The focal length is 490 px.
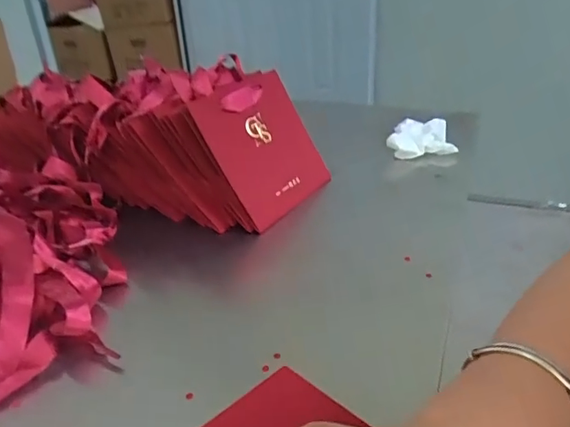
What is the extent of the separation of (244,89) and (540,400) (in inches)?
15.38

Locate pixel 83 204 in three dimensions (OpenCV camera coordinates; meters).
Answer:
(-0.201, -0.009, 0.491)

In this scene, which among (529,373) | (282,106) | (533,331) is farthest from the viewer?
(282,106)

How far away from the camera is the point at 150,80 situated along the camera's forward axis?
57.0 centimetres

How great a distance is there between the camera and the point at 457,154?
61.7cm

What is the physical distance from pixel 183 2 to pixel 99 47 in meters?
0.692

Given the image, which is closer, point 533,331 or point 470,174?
point 533,331

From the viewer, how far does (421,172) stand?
0.616 meters

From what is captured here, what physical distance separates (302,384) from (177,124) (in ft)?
0.893

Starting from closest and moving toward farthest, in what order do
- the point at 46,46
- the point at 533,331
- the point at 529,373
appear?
1. the point at 529,373
2. the point at 533,331
3. the point at 46,46

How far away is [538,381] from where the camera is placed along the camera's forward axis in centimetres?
22.2

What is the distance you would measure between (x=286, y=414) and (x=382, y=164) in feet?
1.271

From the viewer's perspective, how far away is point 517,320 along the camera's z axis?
0.260 m

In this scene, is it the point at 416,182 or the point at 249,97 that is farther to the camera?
the point at 416,182

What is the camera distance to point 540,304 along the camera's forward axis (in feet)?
0.844

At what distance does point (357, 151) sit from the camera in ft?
2.056

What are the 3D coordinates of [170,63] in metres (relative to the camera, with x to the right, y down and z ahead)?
(-0.540, -0.707, 2.321)

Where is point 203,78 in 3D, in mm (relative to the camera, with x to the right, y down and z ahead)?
(-82, -136, 498)

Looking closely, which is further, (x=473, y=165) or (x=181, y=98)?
(x=473, y=165)

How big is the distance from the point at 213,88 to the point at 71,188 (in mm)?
175

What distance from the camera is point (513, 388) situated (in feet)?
0.741

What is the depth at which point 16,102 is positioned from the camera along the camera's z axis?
632 mm

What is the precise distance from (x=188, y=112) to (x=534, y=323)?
1.099 feet
